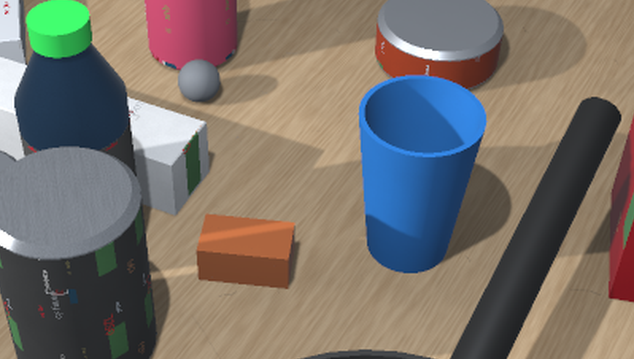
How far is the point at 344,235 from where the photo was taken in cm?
65.3

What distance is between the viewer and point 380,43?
2.478 ft

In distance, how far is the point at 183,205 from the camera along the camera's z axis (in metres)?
0.668

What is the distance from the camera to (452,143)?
2.032ft
